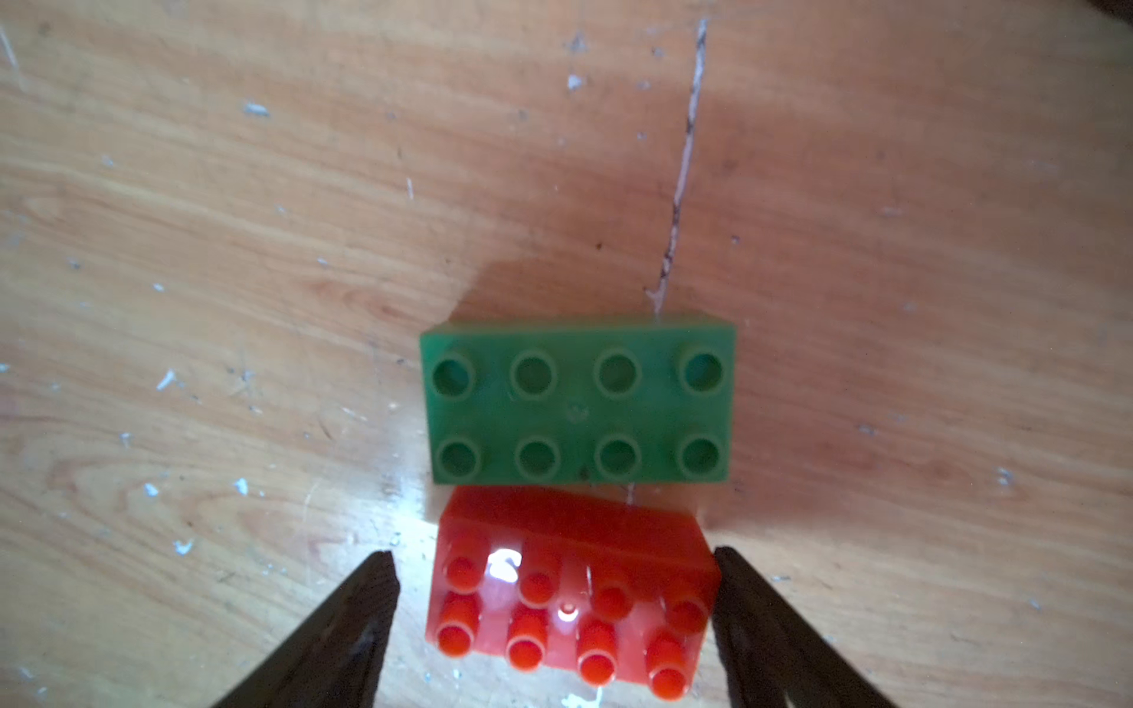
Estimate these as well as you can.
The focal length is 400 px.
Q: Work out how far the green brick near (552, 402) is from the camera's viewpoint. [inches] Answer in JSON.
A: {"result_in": 3.1}
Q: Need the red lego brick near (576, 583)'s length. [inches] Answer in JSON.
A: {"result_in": 2.3}
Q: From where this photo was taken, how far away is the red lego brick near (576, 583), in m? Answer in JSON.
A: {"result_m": 0.088}
